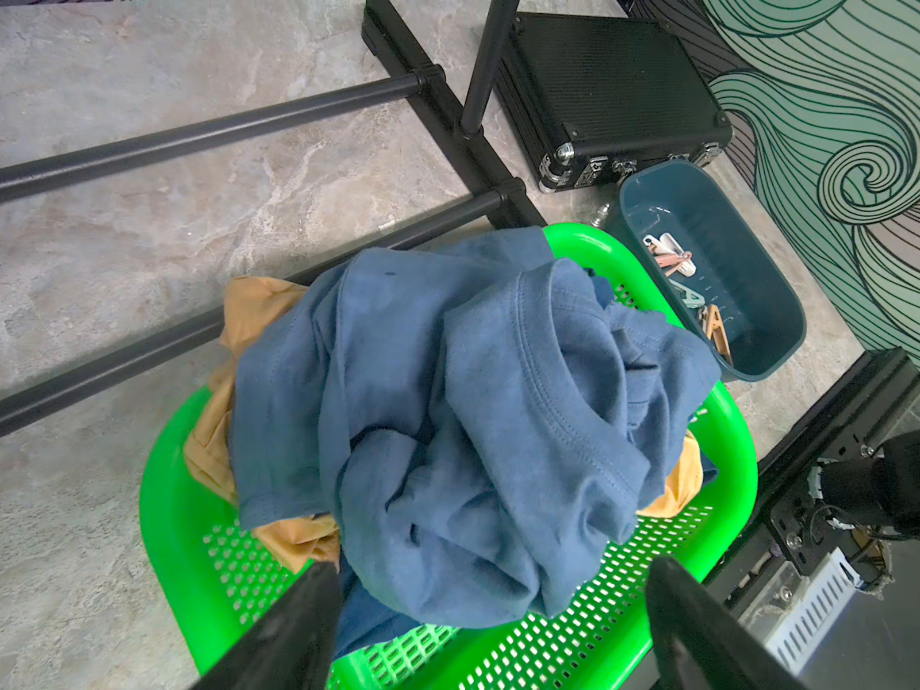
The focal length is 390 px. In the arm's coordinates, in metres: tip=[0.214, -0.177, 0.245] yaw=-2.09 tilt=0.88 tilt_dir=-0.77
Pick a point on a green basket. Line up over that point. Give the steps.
Green basket: pixel (168, 478)
Where the gripper would land: (426, 541)
Offset right in the picture ~ -0.133 m
Offset up in the picture ~ 0.029 m
Picture right, in the arm's axes = (cos(yaw), sin(yaw)) = (cos(-2.09), sin(-2.09)) = (-0.496, -0.868)
Picture up, in the arm's axes = (-sin(yaw), cos(yaw)) = (0.868, -0.496)
Move = offset right * picture right + offset up * picture up = -0.133 * (-0.496, -0.868) + 0.029 * (0.868, -0.496) = (0.091, 0.101) m
New position = tip + move = (0.214, -0.177) + (0.091, 0.101) = (0.305, -0.076) m
Length of the move = sqrt(0.091**2 + 0.101**2) = 0.136 m
Lined up before the move (within 0.02 m)? 0.136 >= 0.02, so no
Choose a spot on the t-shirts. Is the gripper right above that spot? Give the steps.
T-shirts: pixel (455, 387)
Where the gripper would land: (426, 541)
Offset right in the picture ~ 0.004 m
Offset up in the picture ~ 0.067 m
Picture right, in the arm's axes = (cos(yaw), sin(yaw)) = (cos(-2.09), sin(-2.09)) = (-0.496, -0.868)
Picture up, in the arm's axes = (-sin(yaw), cos(yaw)) = (0.868, -0.496)
Move = offset right * picture right + offset up * picture up = 0.004 * (-0.496, -0.868) + 0.067 * (0.868, -0.496) = (0.056, -0.037) m
New position = tip + move = (0.214, -0.177) + (0.056, -0.037) = (0.270, -0.214) m
Length of the move = sqrt(0.056**2 + (-0.037)**2) = 0.067 m
Lined up (within 0.02 m)? 0.067 >= 0.02, so no
